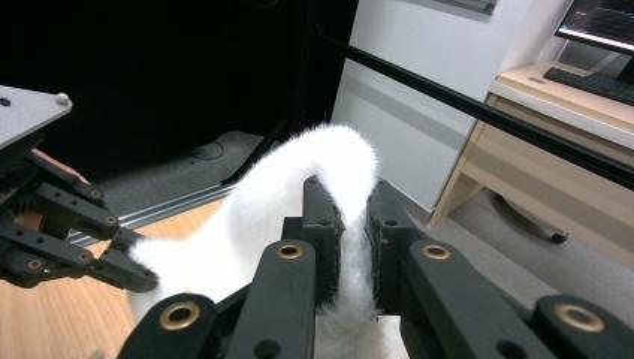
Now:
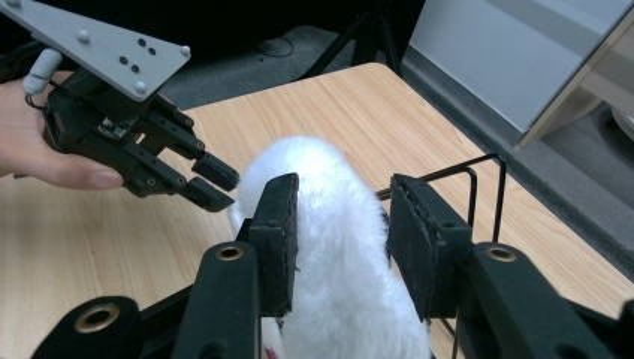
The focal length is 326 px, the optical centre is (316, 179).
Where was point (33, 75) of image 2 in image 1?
out of view
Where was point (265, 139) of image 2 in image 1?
hidden
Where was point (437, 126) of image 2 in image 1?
hidden
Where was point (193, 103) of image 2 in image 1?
[121, 210]
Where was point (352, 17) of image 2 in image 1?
[275, 122]
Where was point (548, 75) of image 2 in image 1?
[437, 165]
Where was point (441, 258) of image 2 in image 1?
on the gripper
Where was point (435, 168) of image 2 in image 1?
hidden
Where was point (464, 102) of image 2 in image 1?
hidden
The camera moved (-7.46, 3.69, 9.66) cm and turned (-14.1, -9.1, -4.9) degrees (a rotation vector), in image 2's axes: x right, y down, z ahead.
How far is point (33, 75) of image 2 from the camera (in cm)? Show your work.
Match in image 1: out of view, so can't triangulate
Depth by eye ≈ 17.9 cm
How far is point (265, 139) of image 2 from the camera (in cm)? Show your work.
Match in image 1: hidden, so can't triangulate
Depth by eye ≈ 42.6 cm
